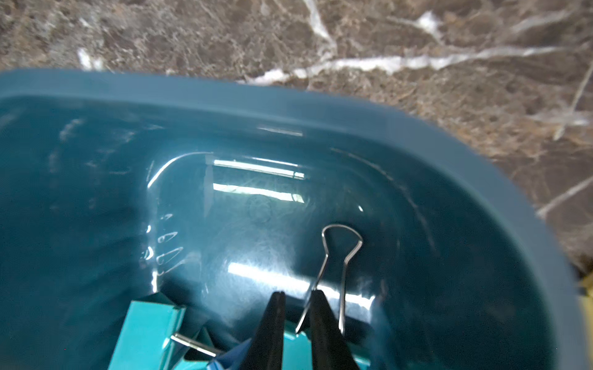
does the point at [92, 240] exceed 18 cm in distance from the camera Nope.
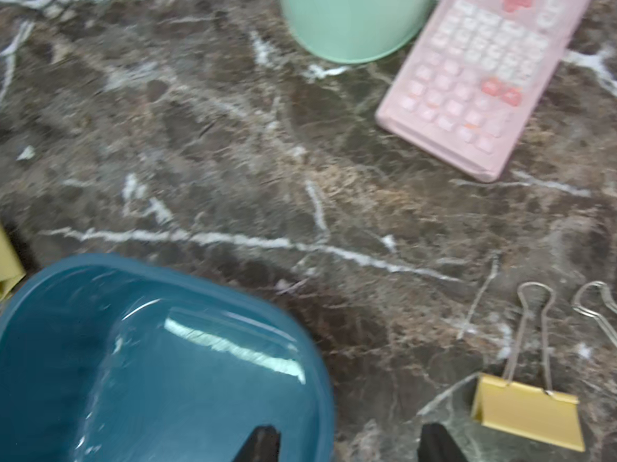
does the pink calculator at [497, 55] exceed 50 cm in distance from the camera Nope.
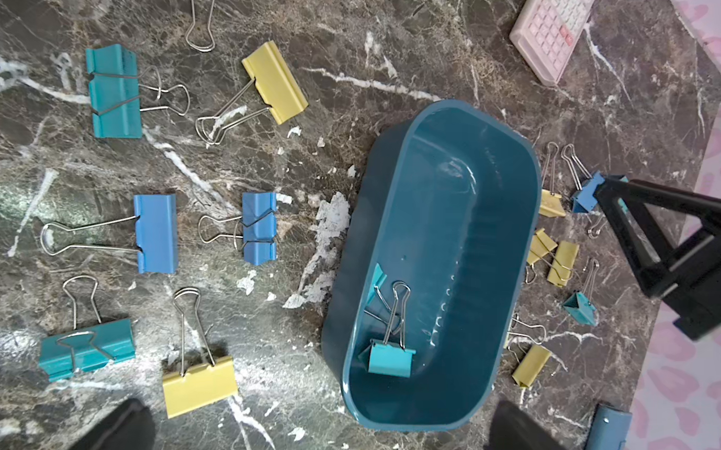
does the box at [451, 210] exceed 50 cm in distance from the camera Nope.
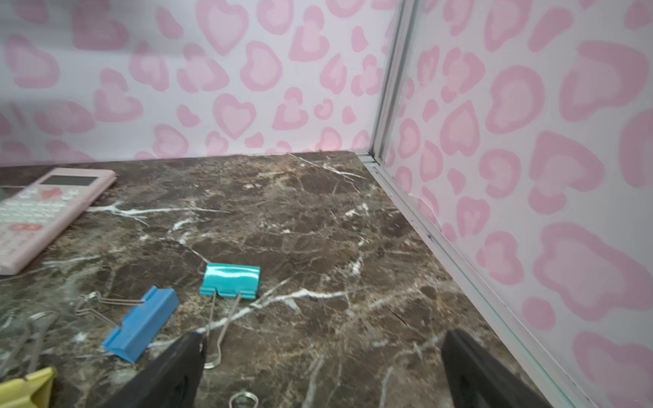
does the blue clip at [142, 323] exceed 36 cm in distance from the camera Nope.
